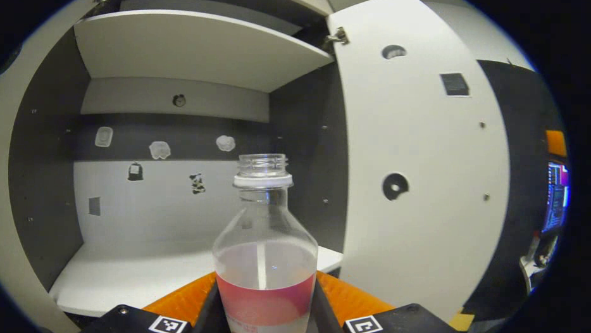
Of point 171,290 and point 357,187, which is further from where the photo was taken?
point 357,187

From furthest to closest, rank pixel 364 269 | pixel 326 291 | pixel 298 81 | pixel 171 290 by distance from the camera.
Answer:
1. pixel 298 81
2. pixel 364 269
3. pixel 171 290
4. pixel 326 291

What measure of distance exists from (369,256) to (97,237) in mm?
528

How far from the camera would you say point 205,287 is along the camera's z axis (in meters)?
0.099

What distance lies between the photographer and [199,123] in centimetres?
40.3

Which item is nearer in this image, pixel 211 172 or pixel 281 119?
pixel 211 172

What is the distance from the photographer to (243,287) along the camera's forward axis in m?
0.085

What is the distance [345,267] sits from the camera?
290 mm

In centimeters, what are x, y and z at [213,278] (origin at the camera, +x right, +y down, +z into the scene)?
(-5.6, 8.9, 11.4)

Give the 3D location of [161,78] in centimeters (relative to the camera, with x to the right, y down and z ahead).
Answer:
(-29.5, -24.4, 35.1)

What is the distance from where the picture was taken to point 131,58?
0.242m

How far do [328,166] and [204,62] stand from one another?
347 millimetres

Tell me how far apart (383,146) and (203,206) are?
37.3cm

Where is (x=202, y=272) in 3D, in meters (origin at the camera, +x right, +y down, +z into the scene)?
(-0.133, 0.178, 0.238)

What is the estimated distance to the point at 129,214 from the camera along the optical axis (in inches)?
11.79

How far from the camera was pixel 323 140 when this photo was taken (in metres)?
0.379

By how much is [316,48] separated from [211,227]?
487 millimetres

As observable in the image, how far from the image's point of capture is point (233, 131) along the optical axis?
1.479 ft

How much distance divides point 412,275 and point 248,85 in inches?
21.91

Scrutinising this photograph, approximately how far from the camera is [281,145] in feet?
1.559

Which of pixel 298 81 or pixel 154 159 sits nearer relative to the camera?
pixel 154 159

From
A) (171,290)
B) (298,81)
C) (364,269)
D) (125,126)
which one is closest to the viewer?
(171,290)

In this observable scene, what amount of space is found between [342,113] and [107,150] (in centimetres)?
46.7
